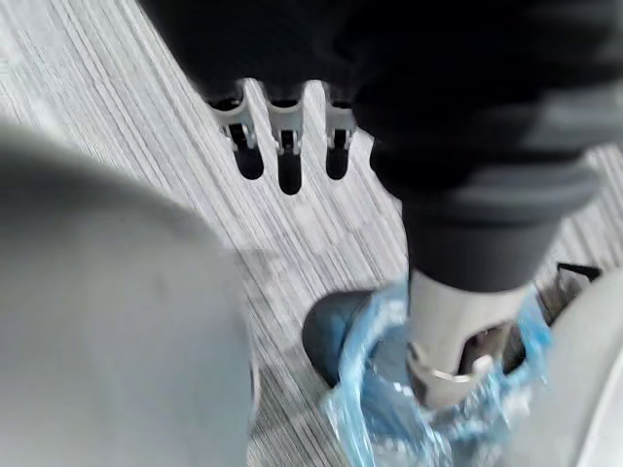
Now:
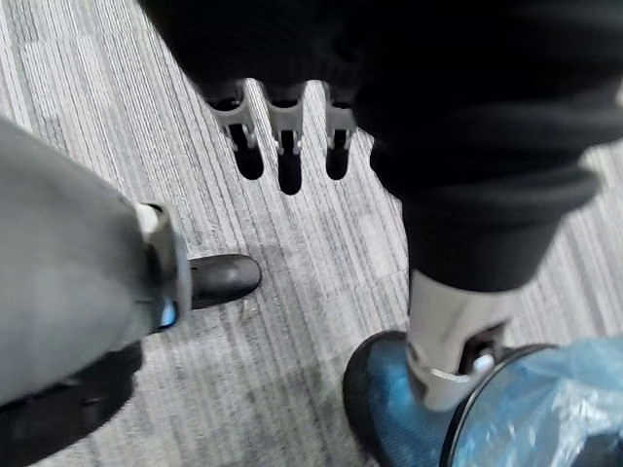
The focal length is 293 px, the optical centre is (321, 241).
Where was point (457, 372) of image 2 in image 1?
on the gripper
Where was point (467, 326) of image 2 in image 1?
on the gripper
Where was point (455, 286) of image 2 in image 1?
on the gripper
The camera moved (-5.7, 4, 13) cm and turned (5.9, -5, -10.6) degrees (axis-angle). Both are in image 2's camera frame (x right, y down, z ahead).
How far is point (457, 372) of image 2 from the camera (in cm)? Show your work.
In image 1: it moves with the camera, so can't triangulate
Depth by eye ≈ 8.4 cm
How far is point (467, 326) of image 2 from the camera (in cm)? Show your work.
In image 1: it moves with the camera, so can't triangulate
Depth by eye ≈ 7.0 cm
